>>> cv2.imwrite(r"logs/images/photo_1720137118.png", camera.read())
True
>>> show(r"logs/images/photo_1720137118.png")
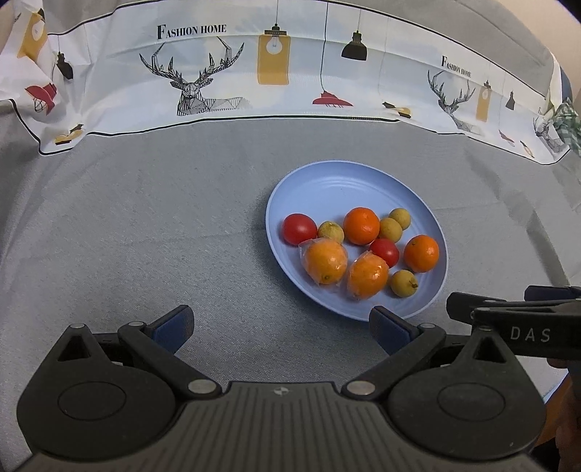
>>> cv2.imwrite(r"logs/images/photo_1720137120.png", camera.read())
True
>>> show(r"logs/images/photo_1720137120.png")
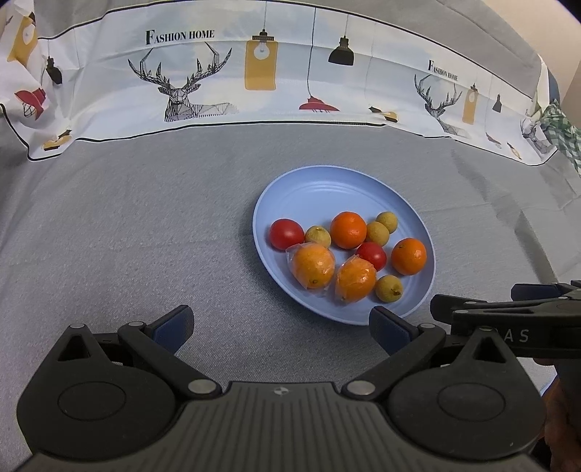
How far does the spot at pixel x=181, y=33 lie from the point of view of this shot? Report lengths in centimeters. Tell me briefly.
Depth: 34.9cm.

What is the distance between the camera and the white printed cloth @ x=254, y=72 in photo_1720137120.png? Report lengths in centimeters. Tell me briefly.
Somewhere near 44.5cm.

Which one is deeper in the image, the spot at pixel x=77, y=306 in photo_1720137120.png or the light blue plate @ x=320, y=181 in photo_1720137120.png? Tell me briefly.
The light blue plate @ x=320, y=181 in photo_1720137120.png, it's more distant.

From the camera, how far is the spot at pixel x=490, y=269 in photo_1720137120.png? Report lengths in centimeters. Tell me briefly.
30.2cm from the camera.

